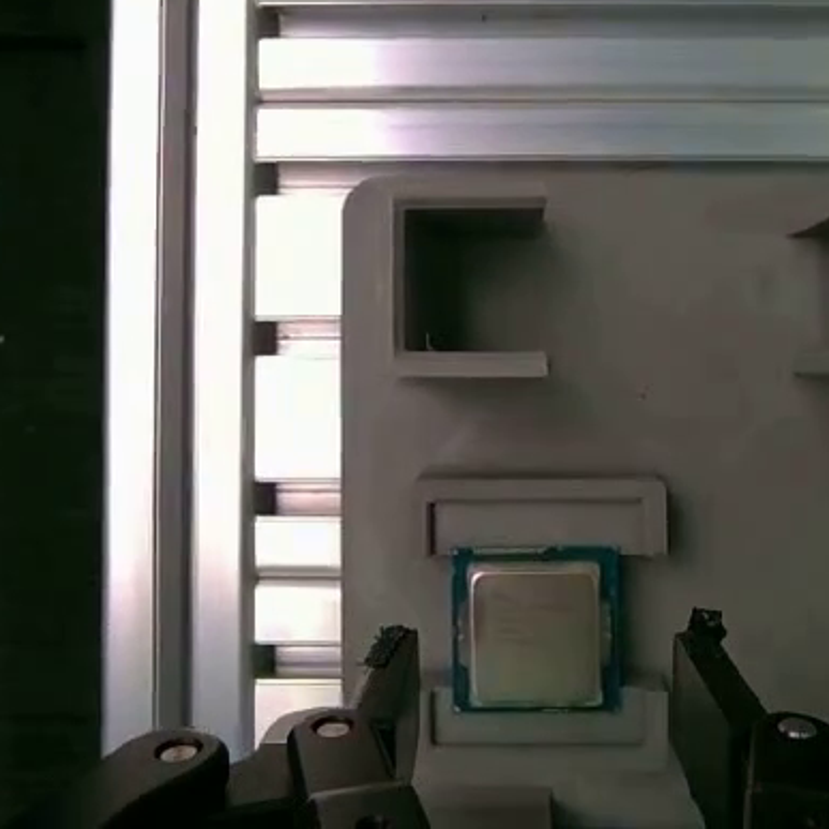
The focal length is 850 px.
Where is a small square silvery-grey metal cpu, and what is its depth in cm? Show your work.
Position in the image: (534, 641)
Edges: (535, 551), (535, 710)
Apparent span = 710 − 551 = 159 px
Real span ≈ 3.5 cm
Distance from the camera = focal length × real span / apparent span = 850 × 3.5 / 159 = 18.7 cm
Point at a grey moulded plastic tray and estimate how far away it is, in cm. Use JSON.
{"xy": [639, 363], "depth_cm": 20.5}
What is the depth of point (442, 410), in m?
0.206
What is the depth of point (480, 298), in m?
0.207
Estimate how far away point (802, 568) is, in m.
0.203
